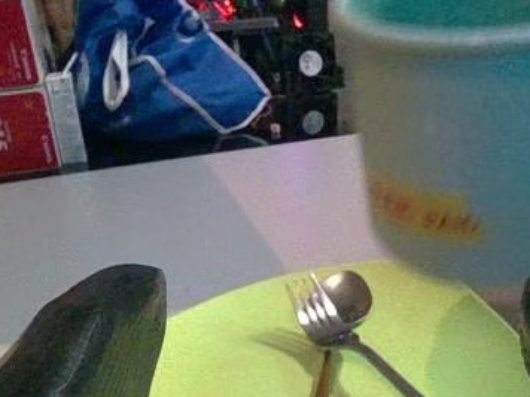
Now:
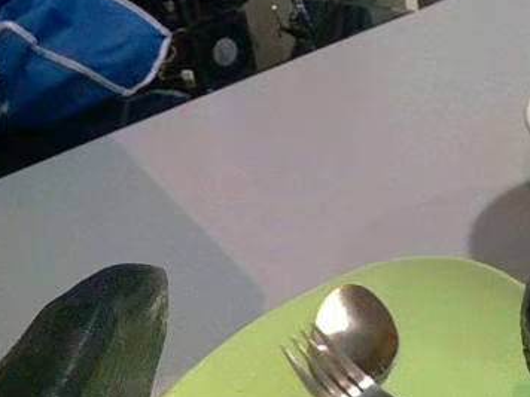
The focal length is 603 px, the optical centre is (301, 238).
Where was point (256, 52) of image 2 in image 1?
[339, 128]
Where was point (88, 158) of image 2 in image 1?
[181, 168]
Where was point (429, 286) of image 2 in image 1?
[403, 281]
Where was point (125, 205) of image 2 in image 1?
[201, 203]
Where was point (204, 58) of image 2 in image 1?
[293, 122]
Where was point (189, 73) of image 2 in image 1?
[277, 127]
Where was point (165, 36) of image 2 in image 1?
[266, 95]
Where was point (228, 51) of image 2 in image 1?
[316, 122]
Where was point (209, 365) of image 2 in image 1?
[233, 294]
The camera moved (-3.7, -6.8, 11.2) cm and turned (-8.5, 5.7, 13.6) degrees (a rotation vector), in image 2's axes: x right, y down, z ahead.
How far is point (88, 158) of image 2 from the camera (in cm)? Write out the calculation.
Same point in image 1: (181, 168)
Lens distortion: small
With the camera's turn undone = (181, 168) rotated by (8.5, -5.7, -13.6) degrees = (89, 112)
Parallax in y = 112 − 158 = -46 px
Pixels from centre = 112 − 238 = -126 px
Depth = (focal length × move down − pixels from centre × move ahead) / parallax = (603 × (-6.8) − (-126) × 11.2) / (-46) = (-4100.4 − (-1411.2)) / (-46) = -2689.2 / (-46) = 58.5 cm
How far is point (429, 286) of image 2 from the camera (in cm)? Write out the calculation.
Same point in image 1: (403, 281)
Lens distortion: small
With the camera's turn undone = (403, 281) rotated by (8.5, -5.7, -13.6) degrees = (339, 174)
Parallax in y = 174 − 286 = -112 px
Pixels from centre = 174 − 238 = -64 px
Depth = (focal length × move down − pixels from centre × move ahead) / parallax = (603 × (-6.8) − (-64) × 11.2) / (-112) = (-4100.4 − (-716.8)) / (-112) = -3383.6 / (-112) = 30.2 cm
